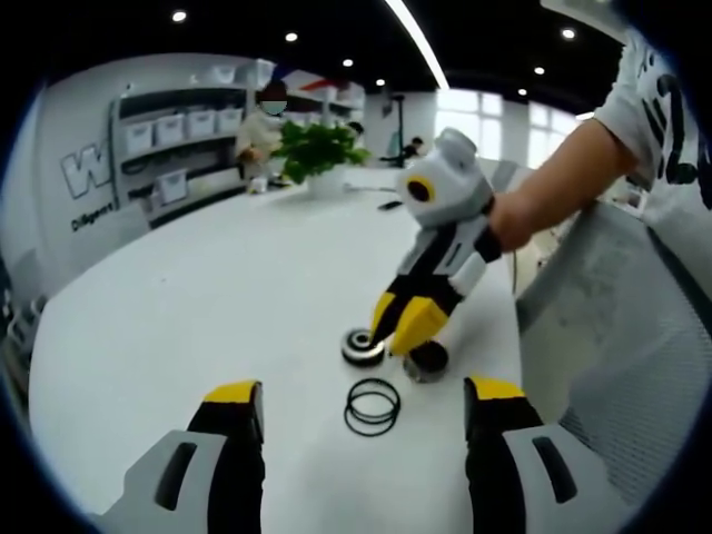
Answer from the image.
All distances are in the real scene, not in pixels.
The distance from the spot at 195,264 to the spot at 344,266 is 325 mm.
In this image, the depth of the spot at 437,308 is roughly 163 mm.
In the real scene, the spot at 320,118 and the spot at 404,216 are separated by 3532 mm, point to point.
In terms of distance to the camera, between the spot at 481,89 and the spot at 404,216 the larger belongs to the spot at 481,89.
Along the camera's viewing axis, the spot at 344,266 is 390 mm out.
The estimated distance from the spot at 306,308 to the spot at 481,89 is 5467 mm.
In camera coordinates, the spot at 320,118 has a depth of 3175 mm.
